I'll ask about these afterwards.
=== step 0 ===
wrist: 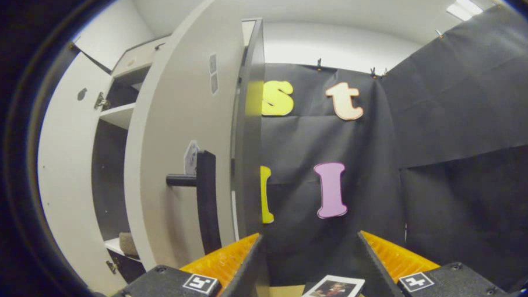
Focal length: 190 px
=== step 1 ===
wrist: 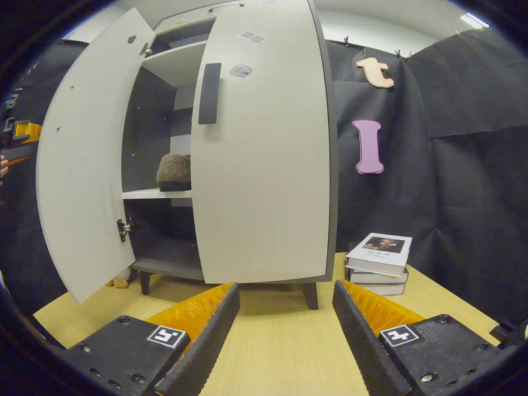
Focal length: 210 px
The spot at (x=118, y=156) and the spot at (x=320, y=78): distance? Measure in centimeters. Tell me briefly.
Best guess: 51.1 centimeters.
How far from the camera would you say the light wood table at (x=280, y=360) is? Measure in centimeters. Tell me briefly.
That's 25.9 centimeters.
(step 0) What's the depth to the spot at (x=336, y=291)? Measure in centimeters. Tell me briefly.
About 43.3 centimeters from the camera.
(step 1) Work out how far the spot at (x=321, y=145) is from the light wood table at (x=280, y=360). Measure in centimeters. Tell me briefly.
Around 47.3 centimeters, point to point.
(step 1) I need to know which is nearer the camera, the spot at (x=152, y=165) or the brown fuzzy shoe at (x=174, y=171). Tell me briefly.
Should be the brown fuzzy shoe at (x=174, y=171).
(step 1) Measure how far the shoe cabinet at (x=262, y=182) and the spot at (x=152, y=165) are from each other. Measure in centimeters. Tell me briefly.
roughly 41.5 centimeters
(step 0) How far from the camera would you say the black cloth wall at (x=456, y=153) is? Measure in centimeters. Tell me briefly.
Its depth is about 45.4 centimeters.
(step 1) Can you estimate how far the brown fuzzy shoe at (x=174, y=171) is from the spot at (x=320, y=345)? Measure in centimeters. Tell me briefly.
About 49.2 centimeters.
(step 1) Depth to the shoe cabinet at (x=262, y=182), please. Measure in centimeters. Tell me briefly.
That's 37.2 centimeters.
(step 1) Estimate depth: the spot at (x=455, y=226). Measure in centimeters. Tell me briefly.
About 68.8 centimeters from the camera.
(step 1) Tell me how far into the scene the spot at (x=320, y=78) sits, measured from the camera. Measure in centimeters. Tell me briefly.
Estimated at 34.4 centimeters.
